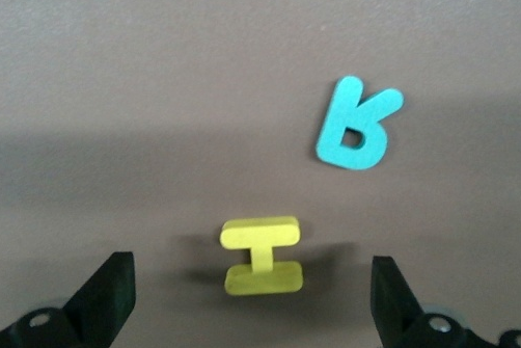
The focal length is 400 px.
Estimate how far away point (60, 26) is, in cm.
15.3
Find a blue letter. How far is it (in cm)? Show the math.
Pixel: (346, 115)
Opposite edges: (346, 167), (368, 99)
Span in pixels = sqrt((368 - 346)^2 + (167 - 99)^2) = 71 px
Actual span: about 2.7 cm
Distance = focal length * actual span / span in pixels = 400 * 2.7 / 71 = 15.2 cm
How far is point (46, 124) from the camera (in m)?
0.158
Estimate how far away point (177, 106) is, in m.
0.158
